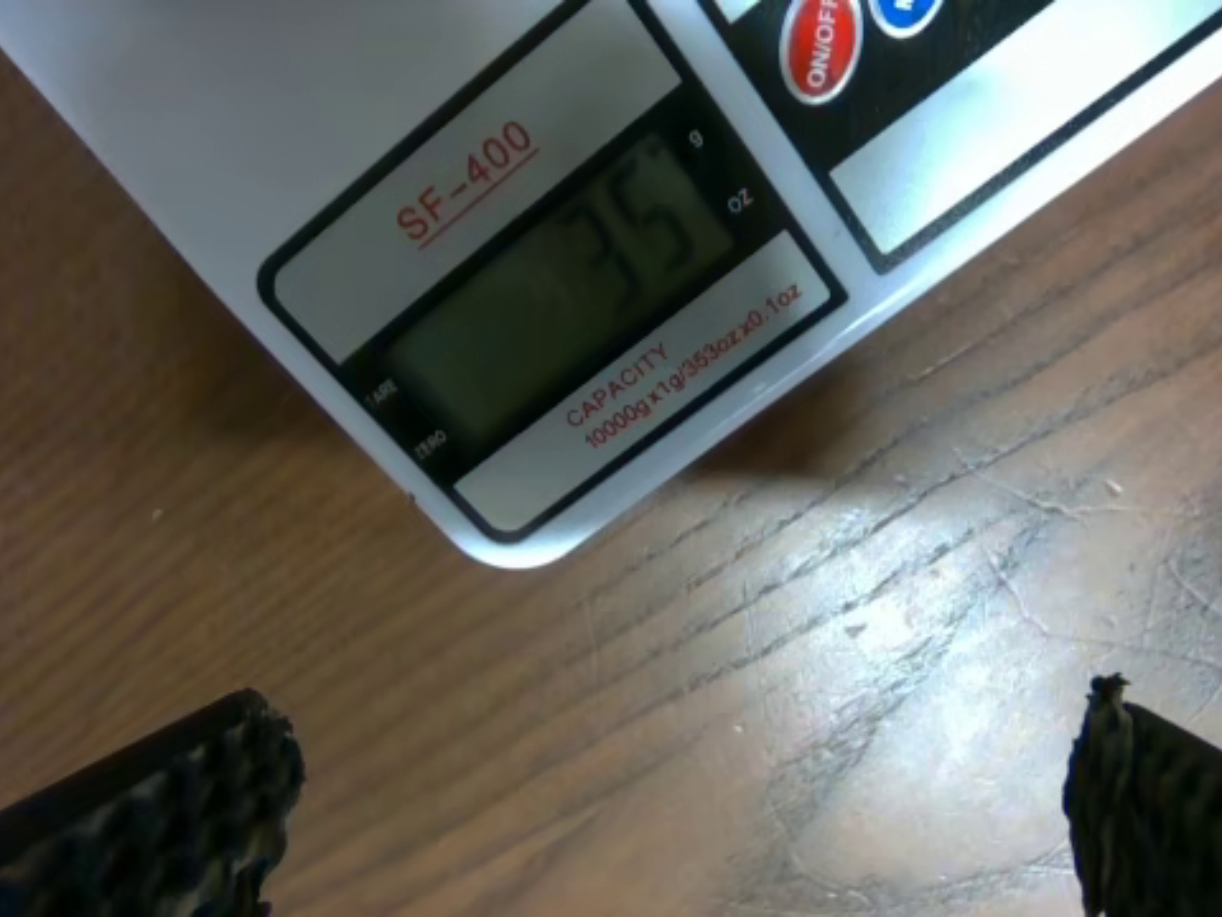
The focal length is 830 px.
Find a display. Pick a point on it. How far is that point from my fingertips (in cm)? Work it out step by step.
Where the fingertips would meet: at (680, 752), depth ≈ 9.5 cm
Display: at (576, 284), depth ≈ 12.0 cm
Ahead = object depth - fingertip depth = 12.0 - 9.5 = 2.5 cm
Right of the fingertips ≈ -1.5 cm
Down from the fingertips ≈ -5.9 cm
Straight-line distance = √(ahead² + right² + down²) = √(2.5² + (-1.5)² + (-5.9)²) = 6.6 cm
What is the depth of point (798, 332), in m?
0.125
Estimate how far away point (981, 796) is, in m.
0.162
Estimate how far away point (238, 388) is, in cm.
14.4
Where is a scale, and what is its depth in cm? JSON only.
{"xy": [548, 215], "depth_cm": 11.7}
